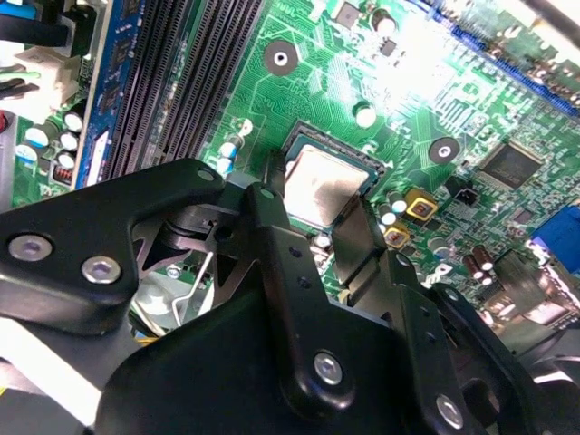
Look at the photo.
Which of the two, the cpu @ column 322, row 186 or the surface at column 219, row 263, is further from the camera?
Looks like the cpu @ column 322, row 186.

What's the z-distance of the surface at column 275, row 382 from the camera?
About 6 centimeters from the camera.

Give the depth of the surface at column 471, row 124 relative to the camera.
14 centimeters from the camera.

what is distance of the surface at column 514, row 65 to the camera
Depth: 11 centimeters.

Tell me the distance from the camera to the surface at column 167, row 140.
Close to 14 centimeters.

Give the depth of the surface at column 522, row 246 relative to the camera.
It's about 18 centimeters away.

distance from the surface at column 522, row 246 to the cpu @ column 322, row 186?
Roughly 11 centimeters in a straight line.

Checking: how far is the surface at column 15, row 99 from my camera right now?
About 11 centimeters.

